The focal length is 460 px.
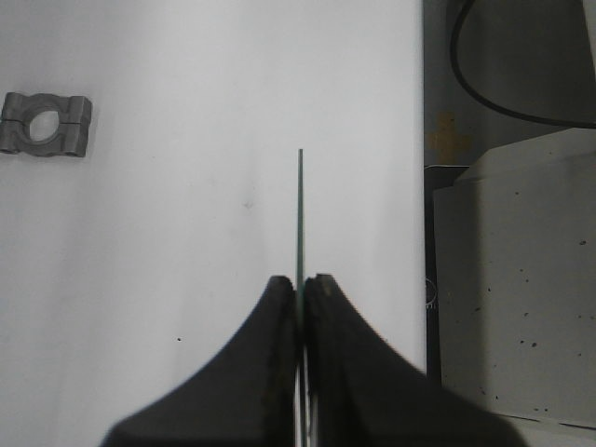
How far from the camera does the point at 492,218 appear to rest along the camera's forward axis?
2.348 ft

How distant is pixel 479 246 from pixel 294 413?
2.319ft

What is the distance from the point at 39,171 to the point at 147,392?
153mm

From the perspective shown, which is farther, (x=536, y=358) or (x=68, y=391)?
(x=536, y=358)

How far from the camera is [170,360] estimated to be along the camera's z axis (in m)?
0.27

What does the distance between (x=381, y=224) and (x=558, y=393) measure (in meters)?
0.44

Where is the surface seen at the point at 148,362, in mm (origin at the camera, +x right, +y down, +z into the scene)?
(-87, 93, 267)

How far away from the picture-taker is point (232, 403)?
6.3 centimetres

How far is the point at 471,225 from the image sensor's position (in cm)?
75.9

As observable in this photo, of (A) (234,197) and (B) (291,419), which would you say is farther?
(A) (234,197)

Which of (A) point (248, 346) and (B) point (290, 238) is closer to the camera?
(A) point (248, 346)

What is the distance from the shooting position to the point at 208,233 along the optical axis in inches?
11.19

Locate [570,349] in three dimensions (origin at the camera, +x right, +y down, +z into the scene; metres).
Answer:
(0.327, 0.177, 0.554)

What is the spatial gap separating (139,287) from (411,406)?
0.24 metres

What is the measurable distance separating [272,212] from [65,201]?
12.9 centimetres

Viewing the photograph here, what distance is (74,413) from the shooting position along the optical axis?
26.1cm

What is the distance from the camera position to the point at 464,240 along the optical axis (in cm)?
77.2

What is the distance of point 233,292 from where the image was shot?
10.87 inches

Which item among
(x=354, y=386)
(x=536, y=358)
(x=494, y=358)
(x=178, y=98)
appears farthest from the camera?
(x=494, y=358)

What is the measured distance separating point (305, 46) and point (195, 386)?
279 millimetres

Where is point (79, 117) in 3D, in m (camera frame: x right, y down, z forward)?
(-0.137, -0.053, 0.287)

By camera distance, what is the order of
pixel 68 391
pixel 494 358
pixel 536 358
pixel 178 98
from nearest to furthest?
pixel 68 391
pixel 178 98
pixel 536 358
pixel 494 358

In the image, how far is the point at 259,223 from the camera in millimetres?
286
